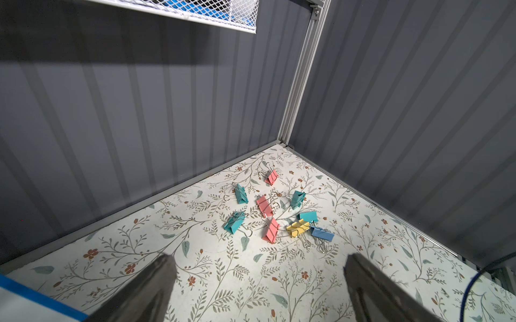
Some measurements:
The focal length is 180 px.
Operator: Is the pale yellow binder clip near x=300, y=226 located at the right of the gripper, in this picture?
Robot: yep
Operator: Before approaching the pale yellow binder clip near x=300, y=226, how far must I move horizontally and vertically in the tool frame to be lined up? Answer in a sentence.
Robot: The alignment correction needed for the pale yellow binder clip near x=300, y=226 in gripper coordinates is 3.8 in to the right and 8.8 in down.
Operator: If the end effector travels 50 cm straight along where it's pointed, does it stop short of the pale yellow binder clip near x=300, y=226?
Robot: nope
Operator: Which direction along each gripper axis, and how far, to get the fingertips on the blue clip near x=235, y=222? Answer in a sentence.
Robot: The TCP reaches the blue clip near x=235, y=222 after a tool-frame translation of 1.9 in to the left, 8.1 in down and 9.3 in forward.
